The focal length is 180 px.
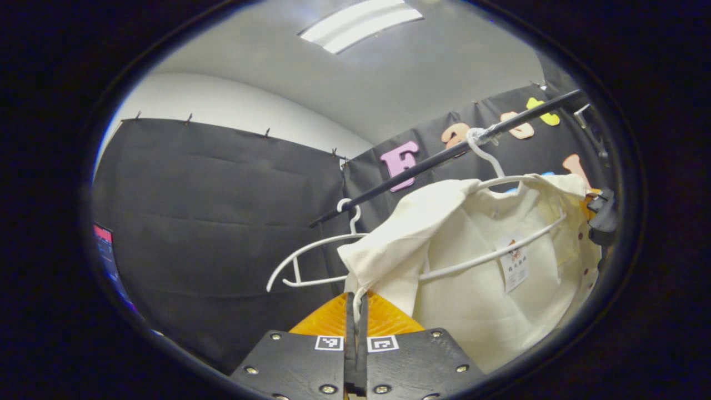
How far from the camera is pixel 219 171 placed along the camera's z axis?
738mm

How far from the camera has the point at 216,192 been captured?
687mm

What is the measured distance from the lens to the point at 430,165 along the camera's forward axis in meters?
0.27

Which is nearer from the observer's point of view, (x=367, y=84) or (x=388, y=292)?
(x=388, y=292)

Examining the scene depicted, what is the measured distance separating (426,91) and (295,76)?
5.451 feet

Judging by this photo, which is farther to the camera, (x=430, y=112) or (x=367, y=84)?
(x=430, y=112)

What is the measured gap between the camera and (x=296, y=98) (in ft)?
6.29

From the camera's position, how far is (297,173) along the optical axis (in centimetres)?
111.7

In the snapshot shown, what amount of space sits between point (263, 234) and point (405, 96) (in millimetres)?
2343

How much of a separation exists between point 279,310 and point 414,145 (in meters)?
1.31

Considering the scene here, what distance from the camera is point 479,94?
57.87 inches

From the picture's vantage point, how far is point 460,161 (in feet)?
2.71

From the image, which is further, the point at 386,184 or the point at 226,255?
the point at 226,255

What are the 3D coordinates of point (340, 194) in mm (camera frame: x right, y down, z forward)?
(-97, -72, 1287)

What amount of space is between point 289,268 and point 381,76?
232.0cm

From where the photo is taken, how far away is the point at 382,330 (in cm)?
7.4

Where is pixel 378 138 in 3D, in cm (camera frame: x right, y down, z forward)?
(40.4, -120.5, 273.9)

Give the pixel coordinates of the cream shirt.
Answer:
[489,267]
